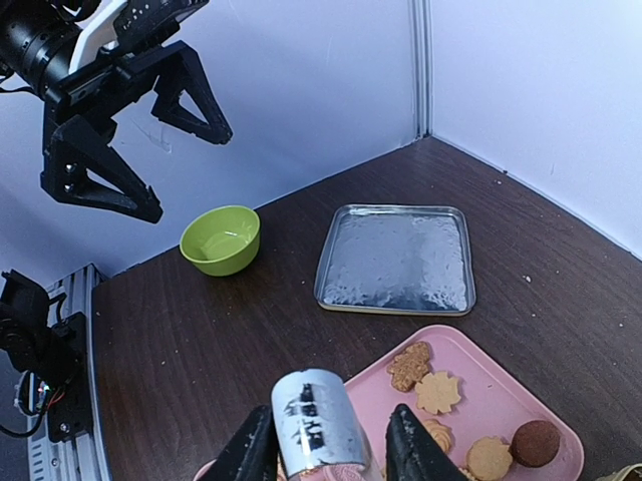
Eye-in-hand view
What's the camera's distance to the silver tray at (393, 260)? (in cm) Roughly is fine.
42 cm.

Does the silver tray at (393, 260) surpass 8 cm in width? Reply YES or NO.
YES.

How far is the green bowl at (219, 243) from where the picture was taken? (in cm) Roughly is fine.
48 cm.

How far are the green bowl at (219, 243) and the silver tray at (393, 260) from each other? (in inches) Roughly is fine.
10 in.

